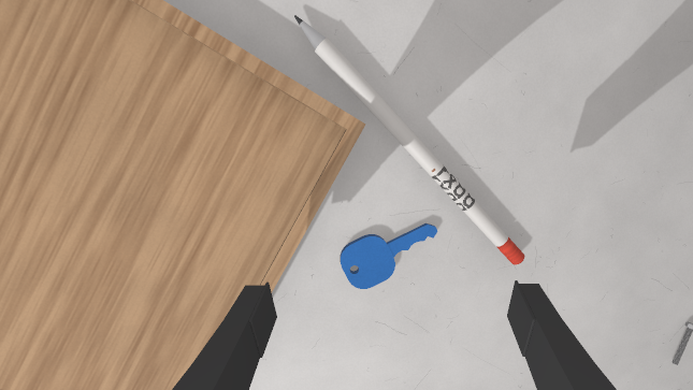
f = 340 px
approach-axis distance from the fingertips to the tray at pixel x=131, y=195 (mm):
29
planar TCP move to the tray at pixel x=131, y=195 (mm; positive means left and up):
99, 25
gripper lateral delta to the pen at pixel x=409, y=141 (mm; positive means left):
-8
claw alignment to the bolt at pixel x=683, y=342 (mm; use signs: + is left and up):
-166, -76
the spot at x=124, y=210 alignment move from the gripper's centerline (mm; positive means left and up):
102, 20
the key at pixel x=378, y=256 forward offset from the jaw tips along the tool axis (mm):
34
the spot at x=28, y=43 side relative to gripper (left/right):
left
